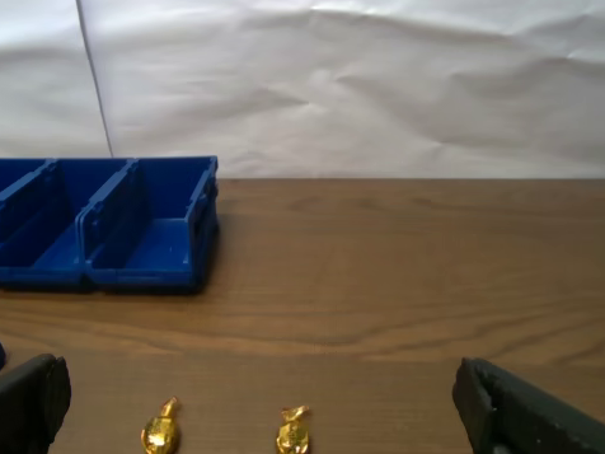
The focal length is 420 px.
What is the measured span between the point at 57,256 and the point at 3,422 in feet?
1.38

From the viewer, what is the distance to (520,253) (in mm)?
455

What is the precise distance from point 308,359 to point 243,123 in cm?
35.5

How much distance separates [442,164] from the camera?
60.2 cm

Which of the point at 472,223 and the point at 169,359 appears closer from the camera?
the point at 169,359

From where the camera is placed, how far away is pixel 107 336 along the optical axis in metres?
0.34

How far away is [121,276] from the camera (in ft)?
1.18

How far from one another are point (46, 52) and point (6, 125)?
0.13 m

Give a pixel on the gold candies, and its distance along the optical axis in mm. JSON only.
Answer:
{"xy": [160, 429], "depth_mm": 253}

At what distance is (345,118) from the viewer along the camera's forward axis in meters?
0.57

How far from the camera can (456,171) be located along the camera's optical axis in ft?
1.99

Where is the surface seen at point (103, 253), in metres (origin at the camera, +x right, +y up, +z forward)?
(-0.185, -0.025, 0.372)

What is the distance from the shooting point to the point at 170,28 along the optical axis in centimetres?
50.6

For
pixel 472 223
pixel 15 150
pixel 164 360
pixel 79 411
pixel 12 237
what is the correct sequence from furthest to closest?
pixel 15 150
pixel 472 223
pixel 12 237
pixel 164 360
pixel 79 411

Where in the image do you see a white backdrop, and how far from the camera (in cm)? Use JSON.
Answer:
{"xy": [370, 75], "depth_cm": 53.9}

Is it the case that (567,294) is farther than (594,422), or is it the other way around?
(567,294)

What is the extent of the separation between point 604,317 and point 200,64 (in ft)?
1.66

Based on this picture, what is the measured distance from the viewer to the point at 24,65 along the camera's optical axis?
0.53 m

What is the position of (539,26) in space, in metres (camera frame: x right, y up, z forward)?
(0.277, 0.236, 0.516)
